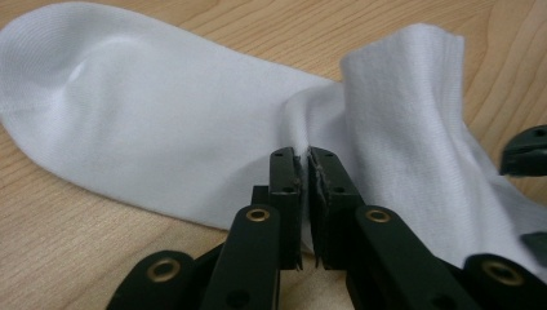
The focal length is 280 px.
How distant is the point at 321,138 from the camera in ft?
0.37

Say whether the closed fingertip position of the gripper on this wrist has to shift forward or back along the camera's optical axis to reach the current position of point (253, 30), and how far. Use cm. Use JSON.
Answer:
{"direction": "forward", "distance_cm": 3.5}

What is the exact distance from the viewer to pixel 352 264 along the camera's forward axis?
71 millimetres

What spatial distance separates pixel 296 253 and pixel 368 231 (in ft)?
0.07

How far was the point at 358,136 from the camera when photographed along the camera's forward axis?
9.6cm

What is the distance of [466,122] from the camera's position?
0.14 meters

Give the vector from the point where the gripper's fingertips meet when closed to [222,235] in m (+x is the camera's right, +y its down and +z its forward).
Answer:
(-0.028, 0.021, -0.013)

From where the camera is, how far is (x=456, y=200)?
88 mm

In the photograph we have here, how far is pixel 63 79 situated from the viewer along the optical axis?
0.12m

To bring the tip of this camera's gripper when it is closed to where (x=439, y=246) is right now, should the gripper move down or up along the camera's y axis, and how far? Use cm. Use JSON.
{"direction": "down", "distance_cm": 2.1}

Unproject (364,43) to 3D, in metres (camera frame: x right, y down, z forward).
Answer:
(0.051, -0.063, 0.157)

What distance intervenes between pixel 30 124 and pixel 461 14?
0.24 m

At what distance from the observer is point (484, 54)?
169 mm

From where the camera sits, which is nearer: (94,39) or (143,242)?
(143,242)

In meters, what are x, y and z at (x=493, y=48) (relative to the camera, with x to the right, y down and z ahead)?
(0.137, -0.066, 0.173)

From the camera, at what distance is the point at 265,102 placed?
0.387ft

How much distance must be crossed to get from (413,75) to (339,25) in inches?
3.62

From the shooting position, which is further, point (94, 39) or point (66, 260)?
point (94, 39)

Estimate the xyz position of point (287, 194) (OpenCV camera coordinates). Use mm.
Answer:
(3, 10, 73)

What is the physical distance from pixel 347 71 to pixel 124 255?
0.10 m

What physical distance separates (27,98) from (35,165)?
2.9 centimetres

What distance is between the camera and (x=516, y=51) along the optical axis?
0.574ft

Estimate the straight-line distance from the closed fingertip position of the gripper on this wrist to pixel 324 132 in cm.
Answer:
2.0

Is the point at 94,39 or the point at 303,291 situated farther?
the point at 94,39

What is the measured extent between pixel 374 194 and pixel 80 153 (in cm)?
11.0
